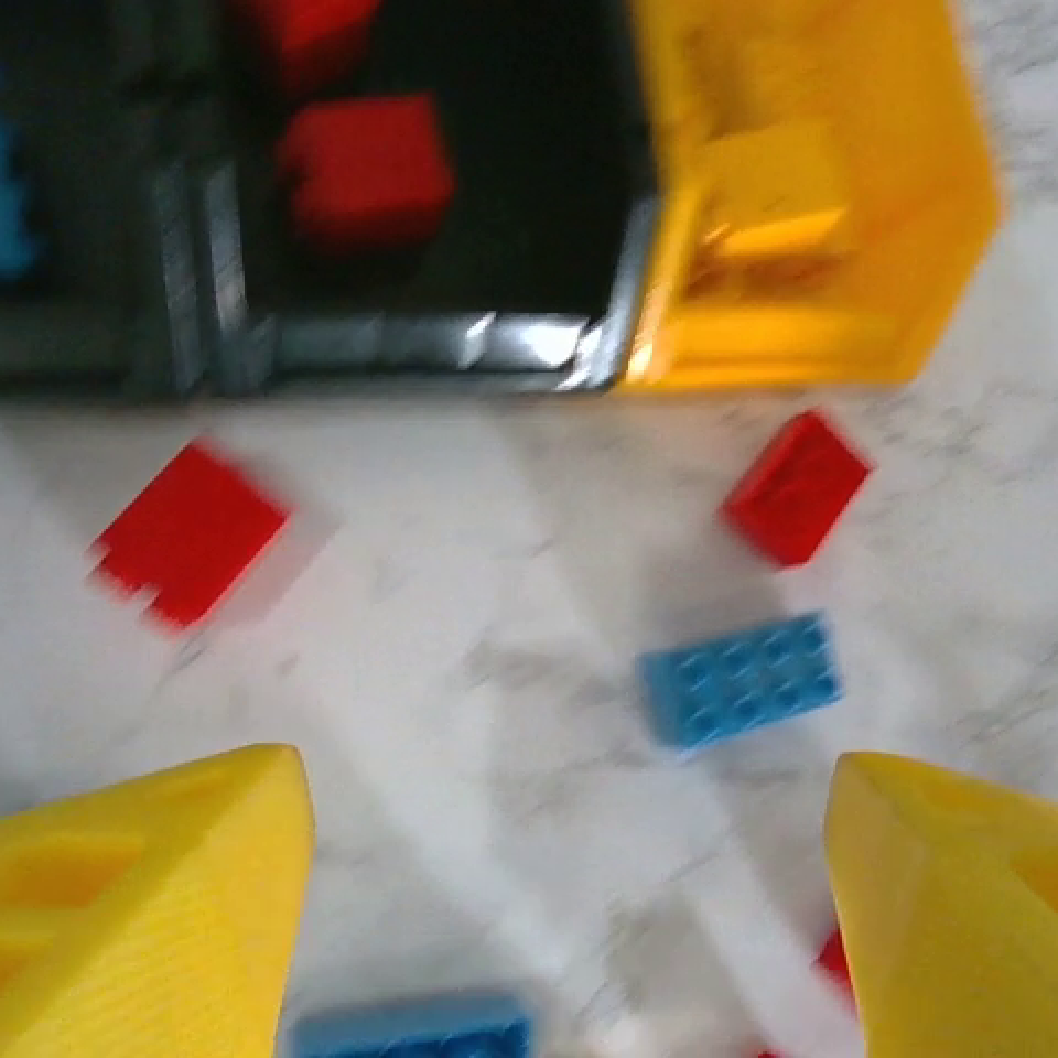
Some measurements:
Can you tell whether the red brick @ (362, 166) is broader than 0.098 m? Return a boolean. False
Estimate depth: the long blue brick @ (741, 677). 0.277 m
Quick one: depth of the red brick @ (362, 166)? 0.247 m
